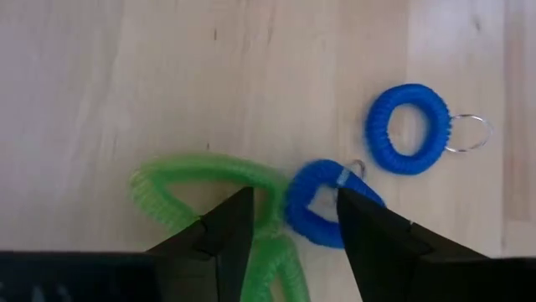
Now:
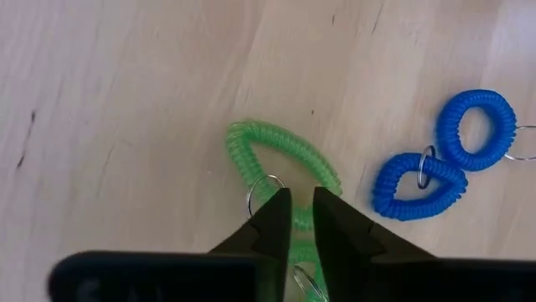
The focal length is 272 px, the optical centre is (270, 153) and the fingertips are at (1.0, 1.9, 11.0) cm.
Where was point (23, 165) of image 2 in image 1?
out of view
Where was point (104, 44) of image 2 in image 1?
out of view
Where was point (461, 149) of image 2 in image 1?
[395, 154]
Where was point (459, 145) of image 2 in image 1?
[392, 150]
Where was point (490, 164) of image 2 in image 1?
[431, 163]
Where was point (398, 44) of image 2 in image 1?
[302, 49]
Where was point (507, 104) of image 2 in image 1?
[435, 95]
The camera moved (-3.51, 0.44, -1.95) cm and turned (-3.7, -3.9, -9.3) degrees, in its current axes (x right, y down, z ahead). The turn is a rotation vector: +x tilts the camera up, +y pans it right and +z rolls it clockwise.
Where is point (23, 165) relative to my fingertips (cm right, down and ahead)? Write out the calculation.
In image 1: out of view, so can't triangulate
Depth by eye ≈ 9.1 cm
Right of the camera = (x − centre x) × depth / focal length = (23 − 270) × 9.1 / 272 = -8.3 cm
Down from the camera = (y − centre y) × depth / focal length = (165 − 153) × 9.1 / 272 = 0.4 cm
From the fingertips = (right, down, depth) − fingertips = (-8.3, 0.4, 9.1) − (1.0, 1.9, 11.0) = (-9.3, -1.5, -1.9) cm
Is that point where the fingertips would close? no
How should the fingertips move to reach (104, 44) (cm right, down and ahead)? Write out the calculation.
In image 1: out of view, so can't triangulate
Depth by eye ≈ 9.9 cm
Right of the camera = (x − centre x) × depth / focal length = (104 − 270) × 9.9 / 272 = -6.0 cm
Down from the camera = (y − centre y) × depth / focal length = (44 − 153) × 9.9 / 272 = -4.0 cm
From the fingertips = (right, down, depth) − fingertips = (-6.0, -4.0, 9.9) − (1.0, 1.9, 11.0) = (-7.0, -5.9, -1.1) cm
Is that point where the fingertips would close? no
